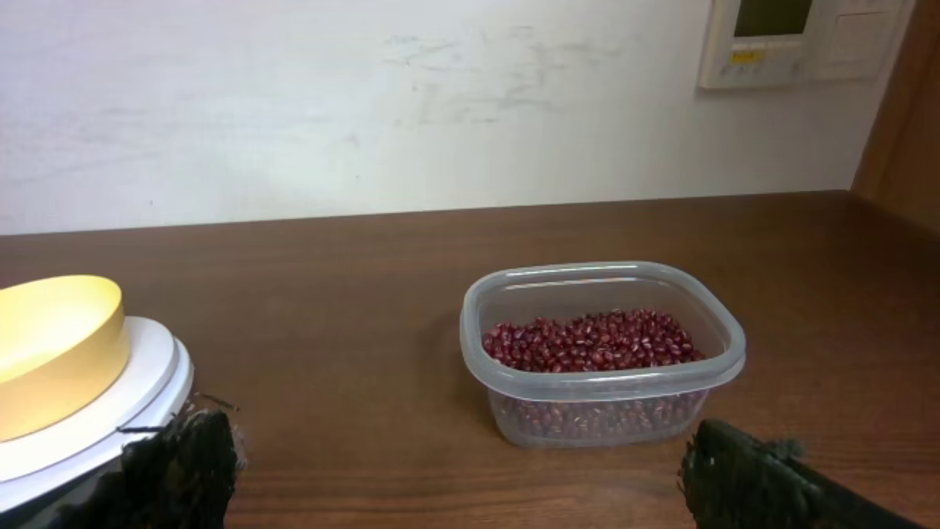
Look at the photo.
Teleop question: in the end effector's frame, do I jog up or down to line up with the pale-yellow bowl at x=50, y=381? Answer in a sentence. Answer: It's down in the gripper's frame.
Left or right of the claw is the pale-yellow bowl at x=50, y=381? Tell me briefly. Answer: Left, I think.
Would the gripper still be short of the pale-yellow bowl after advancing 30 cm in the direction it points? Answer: nope
